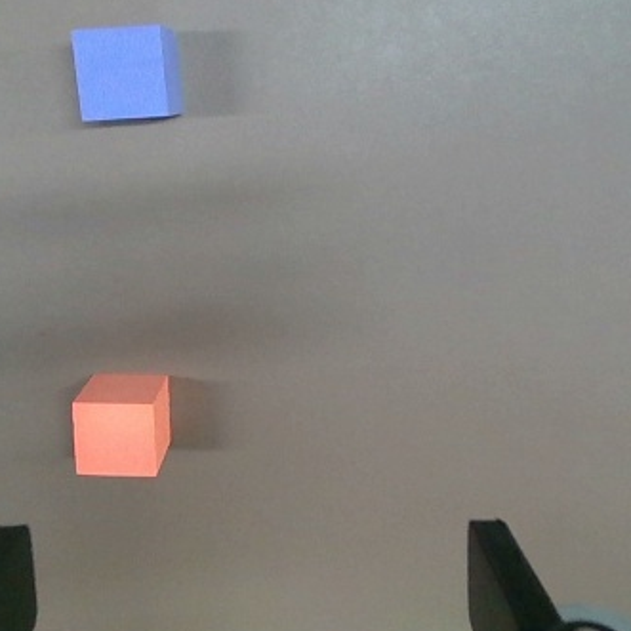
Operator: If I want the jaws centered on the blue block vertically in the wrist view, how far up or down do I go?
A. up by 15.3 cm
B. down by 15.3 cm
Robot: A
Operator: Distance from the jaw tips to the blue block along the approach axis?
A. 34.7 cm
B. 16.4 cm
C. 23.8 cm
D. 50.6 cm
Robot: A
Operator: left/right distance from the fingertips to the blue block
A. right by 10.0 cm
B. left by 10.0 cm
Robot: B
